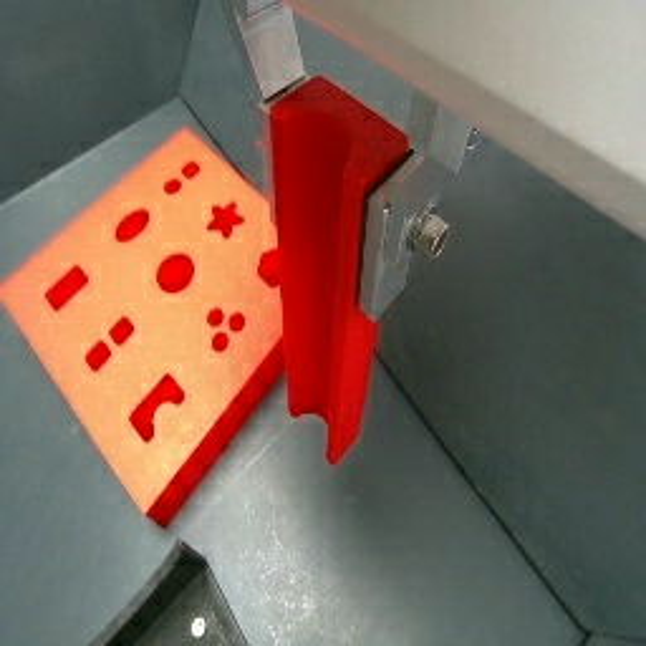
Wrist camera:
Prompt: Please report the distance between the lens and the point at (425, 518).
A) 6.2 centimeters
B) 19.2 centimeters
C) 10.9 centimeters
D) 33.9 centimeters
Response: D)

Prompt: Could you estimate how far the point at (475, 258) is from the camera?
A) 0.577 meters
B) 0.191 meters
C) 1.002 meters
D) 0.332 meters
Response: D)

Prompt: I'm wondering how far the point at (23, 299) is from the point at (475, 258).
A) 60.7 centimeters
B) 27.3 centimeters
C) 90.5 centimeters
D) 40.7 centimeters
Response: D)

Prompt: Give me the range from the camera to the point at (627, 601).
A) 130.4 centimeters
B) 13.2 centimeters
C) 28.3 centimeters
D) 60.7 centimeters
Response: C)

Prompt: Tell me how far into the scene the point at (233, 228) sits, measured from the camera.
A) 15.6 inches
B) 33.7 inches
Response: A)

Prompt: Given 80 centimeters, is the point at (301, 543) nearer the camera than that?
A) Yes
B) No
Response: A)

